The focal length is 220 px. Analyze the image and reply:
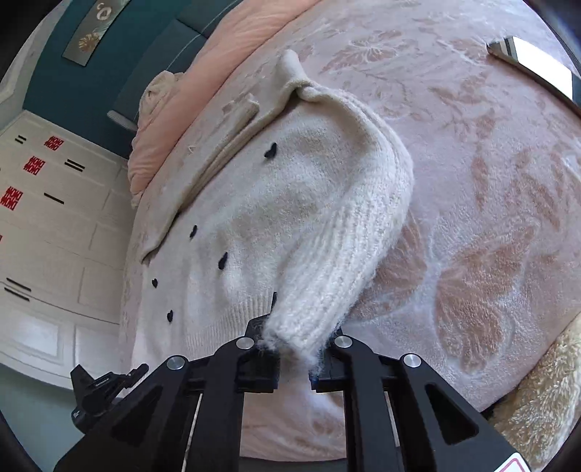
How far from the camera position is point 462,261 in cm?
9.7

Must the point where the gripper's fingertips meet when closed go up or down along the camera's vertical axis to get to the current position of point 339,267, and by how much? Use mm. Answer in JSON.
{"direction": "up", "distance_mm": 26}

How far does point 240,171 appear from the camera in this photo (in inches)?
10.47

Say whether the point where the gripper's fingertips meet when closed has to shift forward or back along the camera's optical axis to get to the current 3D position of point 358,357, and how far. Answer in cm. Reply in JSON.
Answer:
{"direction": "back", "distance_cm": 5.8}

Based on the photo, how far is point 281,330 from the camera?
0.277 ft

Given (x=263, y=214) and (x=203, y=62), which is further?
(x=203, y=62)

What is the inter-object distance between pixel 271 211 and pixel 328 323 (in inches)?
4.87

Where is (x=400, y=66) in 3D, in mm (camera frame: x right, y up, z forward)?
(117, 191, 164)

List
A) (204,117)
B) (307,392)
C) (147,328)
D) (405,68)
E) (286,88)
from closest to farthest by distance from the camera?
(307,392)
(405,68)
(286,88)
(147,328)
(204,117)

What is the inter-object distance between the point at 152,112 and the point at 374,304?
1.460 m

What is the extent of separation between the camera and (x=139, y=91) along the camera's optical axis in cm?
114.3

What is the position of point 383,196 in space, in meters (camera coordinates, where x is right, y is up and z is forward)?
(0.050, 0.026, 0.114)

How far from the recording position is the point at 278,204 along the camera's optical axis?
189mm

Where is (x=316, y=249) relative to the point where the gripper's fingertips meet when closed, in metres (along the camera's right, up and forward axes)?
(0.011, 0.034, -0.018)

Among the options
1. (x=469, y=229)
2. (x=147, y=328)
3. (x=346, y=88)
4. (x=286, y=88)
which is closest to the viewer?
(x=469, y=229)

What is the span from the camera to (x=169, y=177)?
0.629 metres

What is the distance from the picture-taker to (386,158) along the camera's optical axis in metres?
0.125

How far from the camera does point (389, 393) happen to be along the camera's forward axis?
6.5 centimetres

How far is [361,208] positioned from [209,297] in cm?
17.7

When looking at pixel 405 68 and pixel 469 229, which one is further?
pixel 405 68

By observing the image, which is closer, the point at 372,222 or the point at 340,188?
the point at 372,222

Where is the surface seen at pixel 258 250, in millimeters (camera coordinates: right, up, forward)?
(-28, -5, 188)

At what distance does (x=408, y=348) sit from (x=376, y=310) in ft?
0.100

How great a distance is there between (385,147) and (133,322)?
0.626 meters

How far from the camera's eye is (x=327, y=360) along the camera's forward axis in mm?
77

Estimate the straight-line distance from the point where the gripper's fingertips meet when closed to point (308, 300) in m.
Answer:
0.037

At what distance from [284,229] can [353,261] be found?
0.083m
